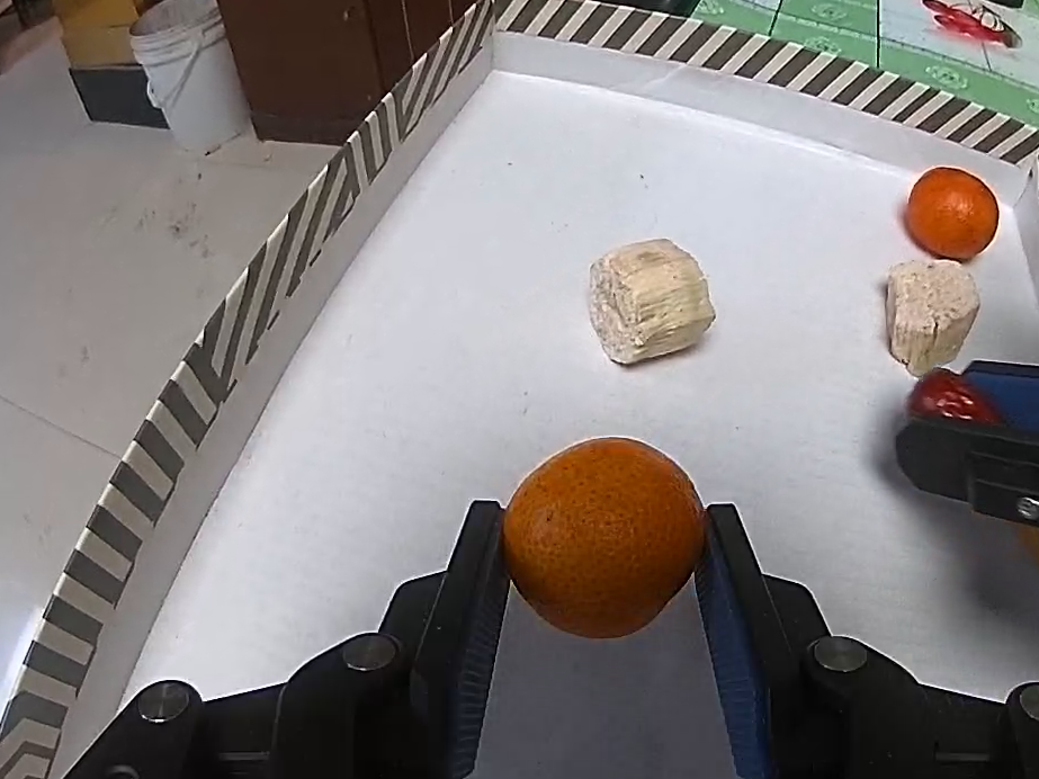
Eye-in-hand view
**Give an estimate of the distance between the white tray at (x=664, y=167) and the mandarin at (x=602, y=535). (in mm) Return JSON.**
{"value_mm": 158}

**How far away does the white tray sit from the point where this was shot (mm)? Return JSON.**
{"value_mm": 230}

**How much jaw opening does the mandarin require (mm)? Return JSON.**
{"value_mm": 33}

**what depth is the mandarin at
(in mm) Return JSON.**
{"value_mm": 103}

